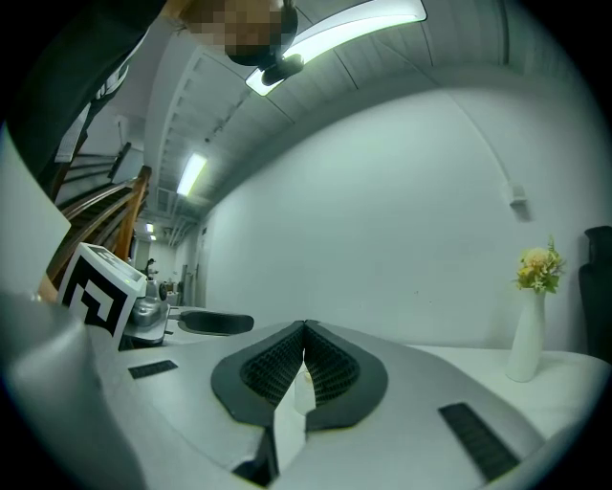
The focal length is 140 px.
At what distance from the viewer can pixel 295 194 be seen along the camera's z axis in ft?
3.391

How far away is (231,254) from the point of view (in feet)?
4.915

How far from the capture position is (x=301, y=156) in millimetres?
1101

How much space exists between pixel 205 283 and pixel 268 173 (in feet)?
6.277

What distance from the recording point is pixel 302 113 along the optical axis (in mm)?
1221

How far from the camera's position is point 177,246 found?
5255 mm

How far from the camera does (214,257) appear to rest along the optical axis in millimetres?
1852

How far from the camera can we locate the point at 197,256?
8.498 ft

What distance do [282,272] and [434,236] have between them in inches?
34.00

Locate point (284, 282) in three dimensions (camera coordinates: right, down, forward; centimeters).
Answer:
(-14.4, 25.0, 92.5)

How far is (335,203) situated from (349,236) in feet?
0.741

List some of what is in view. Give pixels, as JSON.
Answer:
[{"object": "vase", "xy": [525, 349]}]

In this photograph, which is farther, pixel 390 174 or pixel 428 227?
pixel 390 174

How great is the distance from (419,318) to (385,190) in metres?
0.592

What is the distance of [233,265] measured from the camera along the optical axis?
142.1 cm

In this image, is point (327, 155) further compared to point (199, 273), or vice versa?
point (199, 273)

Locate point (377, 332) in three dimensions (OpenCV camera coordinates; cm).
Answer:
(30.7, 38.1, 53.3)

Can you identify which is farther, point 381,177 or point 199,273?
point 199,273
